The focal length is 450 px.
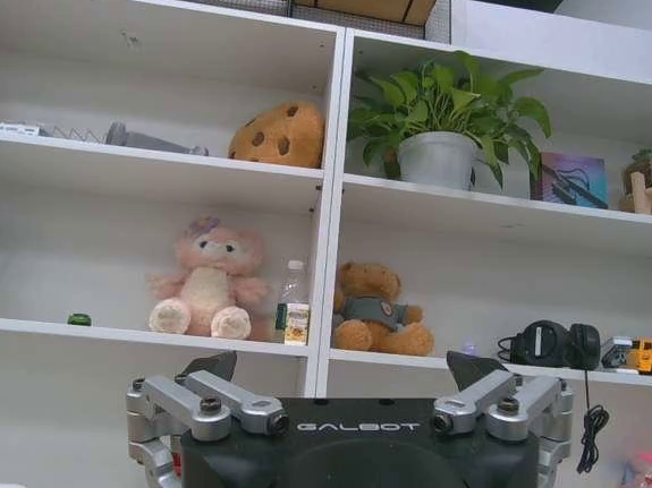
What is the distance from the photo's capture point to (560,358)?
883 mm

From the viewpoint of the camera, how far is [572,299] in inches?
45.45

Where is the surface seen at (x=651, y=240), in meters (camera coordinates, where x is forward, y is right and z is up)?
(1.072, 0.784, 0.008)

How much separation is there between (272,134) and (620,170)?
994 millimetres

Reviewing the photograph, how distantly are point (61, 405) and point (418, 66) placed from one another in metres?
1.103

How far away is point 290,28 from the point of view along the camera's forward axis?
0.974 metres

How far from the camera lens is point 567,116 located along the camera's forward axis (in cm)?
120.0

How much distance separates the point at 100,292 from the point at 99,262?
72 mm

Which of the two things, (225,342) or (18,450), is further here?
(18,450)

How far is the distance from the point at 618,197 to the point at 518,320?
464mm

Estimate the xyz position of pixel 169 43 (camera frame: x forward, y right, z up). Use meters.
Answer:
(1.043, -0.366, 0.469)

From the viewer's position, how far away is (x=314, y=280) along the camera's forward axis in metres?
0.837

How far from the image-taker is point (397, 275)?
1077 mm

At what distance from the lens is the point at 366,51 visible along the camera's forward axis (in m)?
1.028

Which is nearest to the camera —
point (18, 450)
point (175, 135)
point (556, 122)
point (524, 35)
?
point (18, 450)

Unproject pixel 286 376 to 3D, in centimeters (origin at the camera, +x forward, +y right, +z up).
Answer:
(101.0, -9.2, -30.6)

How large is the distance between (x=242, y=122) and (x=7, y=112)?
22.14 inches

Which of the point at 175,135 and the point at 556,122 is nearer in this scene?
the point at 175,135

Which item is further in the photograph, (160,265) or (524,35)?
(524,35)

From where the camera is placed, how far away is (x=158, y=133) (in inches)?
43.67

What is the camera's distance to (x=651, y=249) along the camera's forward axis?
44.94 inches

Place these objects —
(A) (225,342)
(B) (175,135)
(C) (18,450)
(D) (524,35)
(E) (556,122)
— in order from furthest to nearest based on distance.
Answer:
1. (D) (524,35)
2. (E) (556,122)
3. (B) (175,135)
4. (C) (18,450)
5. (A) (225,342)

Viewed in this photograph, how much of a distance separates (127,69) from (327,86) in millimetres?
516
